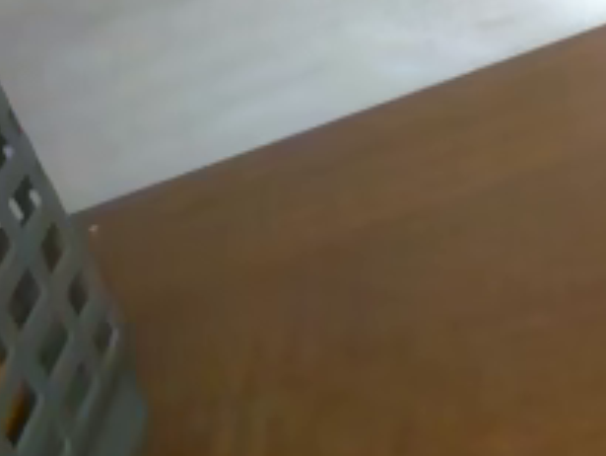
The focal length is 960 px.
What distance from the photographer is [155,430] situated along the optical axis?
456 mm

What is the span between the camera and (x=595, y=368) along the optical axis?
35.0cm

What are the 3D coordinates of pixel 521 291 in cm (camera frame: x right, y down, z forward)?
(9.5, 2.8, 40.8)

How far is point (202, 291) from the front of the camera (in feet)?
1.785

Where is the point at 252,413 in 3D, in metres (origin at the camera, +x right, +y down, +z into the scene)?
(-0.020, 0.080, 0.431)

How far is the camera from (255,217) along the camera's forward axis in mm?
593

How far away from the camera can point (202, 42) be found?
2.150 ft

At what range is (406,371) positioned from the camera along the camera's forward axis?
402mm

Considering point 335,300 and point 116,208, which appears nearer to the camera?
point 335,300

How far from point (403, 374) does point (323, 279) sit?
0.105 m

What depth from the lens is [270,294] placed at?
50.7cm

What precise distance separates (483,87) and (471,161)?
0.094 m

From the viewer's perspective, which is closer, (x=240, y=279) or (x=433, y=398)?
(x=433, y=398)

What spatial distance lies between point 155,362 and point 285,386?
9.7 centimetres

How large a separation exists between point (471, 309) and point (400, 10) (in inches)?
10.60

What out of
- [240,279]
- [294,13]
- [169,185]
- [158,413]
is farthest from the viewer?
[169,185]

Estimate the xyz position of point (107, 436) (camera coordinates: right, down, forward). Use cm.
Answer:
(-7.7, 8.5, 41.4)

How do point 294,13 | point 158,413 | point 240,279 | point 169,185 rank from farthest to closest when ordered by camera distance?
1. point 169,185
2. point 294,13
3. point 240,279
4. point 158,413

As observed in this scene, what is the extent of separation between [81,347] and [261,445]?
3.24 inches

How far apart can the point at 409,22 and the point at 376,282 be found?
223mm

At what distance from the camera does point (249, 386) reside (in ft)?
1.473

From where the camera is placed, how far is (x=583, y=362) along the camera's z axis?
35.5 centimetres
